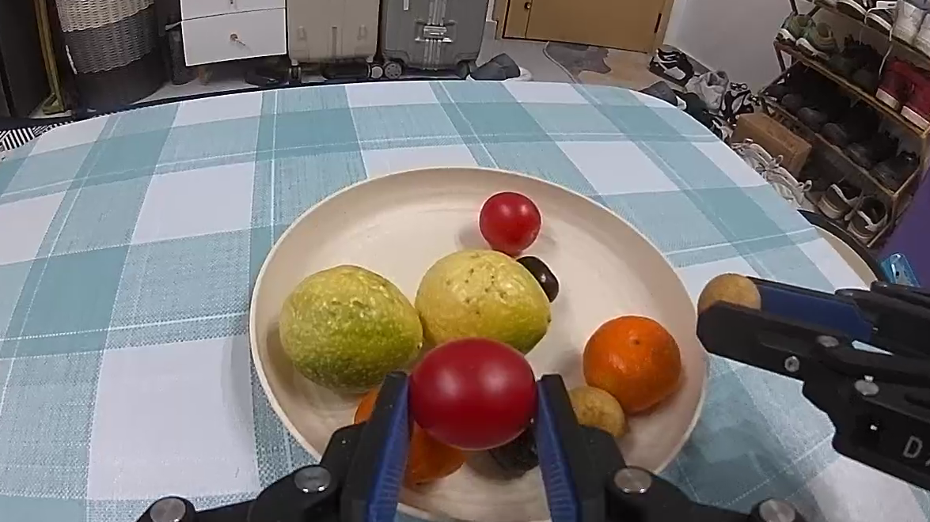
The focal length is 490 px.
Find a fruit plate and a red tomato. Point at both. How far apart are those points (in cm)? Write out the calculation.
Fruit plate: at (391, 225), depth ~ 30.2 cm
Red tomato: at (475, 392), depth ~ 12.5 cm
Offset in the image plane ~ 7.7 cm
Depth offset = 30.2 - 12.5 = 17.7 cm
Distance = sqrt(offset in the image plane**2 + depth offset**2) = sqrt(7.7**2 + 17.7**2) = 19.3 cm
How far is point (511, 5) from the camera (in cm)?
232.2
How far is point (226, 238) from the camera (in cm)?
28.9
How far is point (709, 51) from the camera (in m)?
2.421
